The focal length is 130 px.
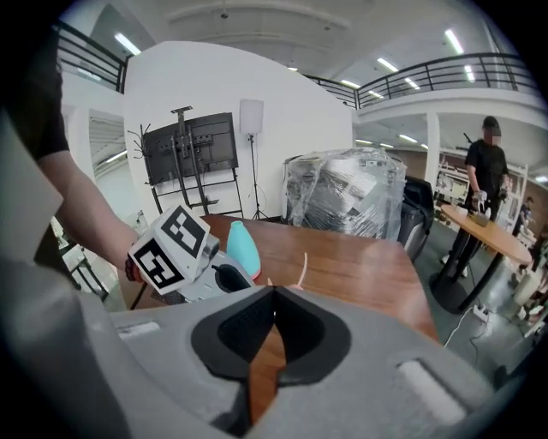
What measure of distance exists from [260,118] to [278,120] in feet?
1.099

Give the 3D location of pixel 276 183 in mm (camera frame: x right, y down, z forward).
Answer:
(4, -512, 1768)

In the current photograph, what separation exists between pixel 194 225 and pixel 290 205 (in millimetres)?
732

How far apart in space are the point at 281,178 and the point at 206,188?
3.290 ft

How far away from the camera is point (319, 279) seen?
0.290 meters

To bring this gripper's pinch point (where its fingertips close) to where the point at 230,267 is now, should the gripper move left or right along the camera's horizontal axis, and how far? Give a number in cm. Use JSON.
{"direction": "left", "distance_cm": 7.0}

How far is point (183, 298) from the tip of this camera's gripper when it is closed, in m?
0.099

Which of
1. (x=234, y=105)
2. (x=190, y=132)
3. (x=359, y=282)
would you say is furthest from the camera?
(x=234, y=105)

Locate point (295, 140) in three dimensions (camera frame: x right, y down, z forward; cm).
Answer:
(27.8, -112.1, 162.6)

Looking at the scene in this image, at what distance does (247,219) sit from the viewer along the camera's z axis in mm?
637

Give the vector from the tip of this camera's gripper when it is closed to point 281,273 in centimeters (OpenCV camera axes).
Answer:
(2.1, 8.2, 21.3)

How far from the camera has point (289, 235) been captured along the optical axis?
483 mm

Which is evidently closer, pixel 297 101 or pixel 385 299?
pixel 385 299

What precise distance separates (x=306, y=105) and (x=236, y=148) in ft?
3.947

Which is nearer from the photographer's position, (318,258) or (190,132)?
(318,258)

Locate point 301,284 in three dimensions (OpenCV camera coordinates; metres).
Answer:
(0.061, 0.149, 0.283)

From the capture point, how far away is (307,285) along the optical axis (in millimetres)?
279

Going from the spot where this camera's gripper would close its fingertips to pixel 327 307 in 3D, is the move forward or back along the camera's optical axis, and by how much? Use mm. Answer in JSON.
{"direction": "back", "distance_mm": 39}

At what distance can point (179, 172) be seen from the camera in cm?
117.2

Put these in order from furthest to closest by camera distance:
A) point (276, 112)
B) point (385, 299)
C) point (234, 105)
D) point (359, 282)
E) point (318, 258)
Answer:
point (276, 112) > point (234, 105) > point (318, 258) > point (359, 282) > point (385, 299)

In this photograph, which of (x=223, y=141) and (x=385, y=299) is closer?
(x=385, y=299)

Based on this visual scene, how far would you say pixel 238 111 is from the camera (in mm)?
1260

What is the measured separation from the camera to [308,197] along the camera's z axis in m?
0.532

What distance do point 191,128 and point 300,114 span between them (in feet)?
4.716

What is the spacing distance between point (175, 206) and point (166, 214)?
0.021 meters

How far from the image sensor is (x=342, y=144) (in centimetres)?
187.8

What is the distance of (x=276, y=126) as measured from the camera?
1484 millimetres
